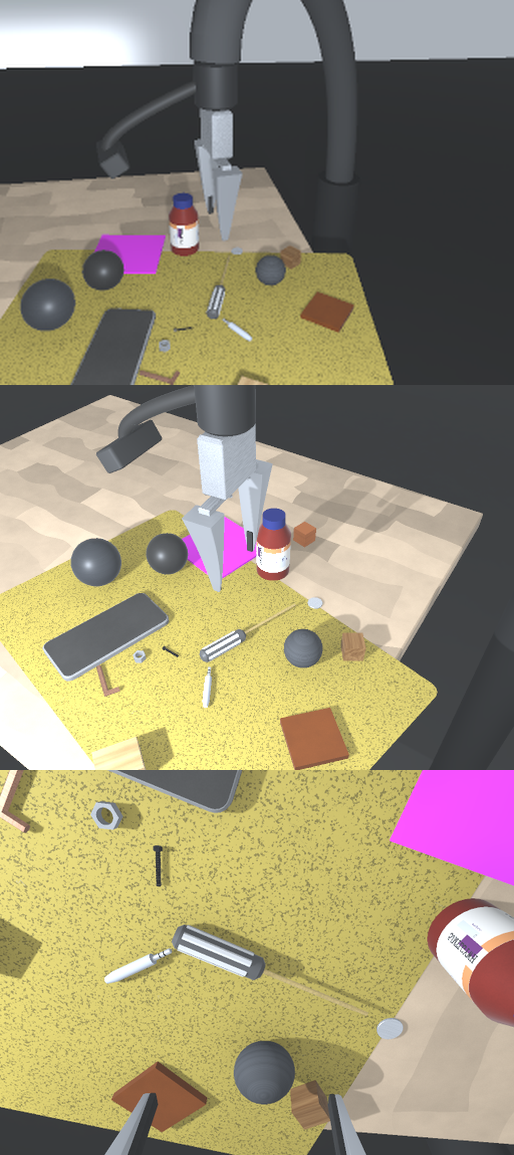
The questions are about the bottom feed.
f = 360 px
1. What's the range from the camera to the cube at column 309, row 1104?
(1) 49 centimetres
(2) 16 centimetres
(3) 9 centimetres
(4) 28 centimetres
(4) 28 centimetres
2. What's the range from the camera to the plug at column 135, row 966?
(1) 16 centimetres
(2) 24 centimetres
(2) 24 centimetres
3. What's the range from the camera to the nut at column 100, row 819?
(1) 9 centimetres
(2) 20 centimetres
(2) 20 centimetres
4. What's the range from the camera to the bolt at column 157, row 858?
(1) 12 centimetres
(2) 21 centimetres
(2) 21 centimetres
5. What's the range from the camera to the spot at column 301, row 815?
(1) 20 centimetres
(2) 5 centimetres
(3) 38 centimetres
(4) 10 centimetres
(1) 20 centimetres
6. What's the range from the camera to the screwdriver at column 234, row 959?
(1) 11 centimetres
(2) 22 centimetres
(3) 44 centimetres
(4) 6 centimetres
(2) 22 centimetres
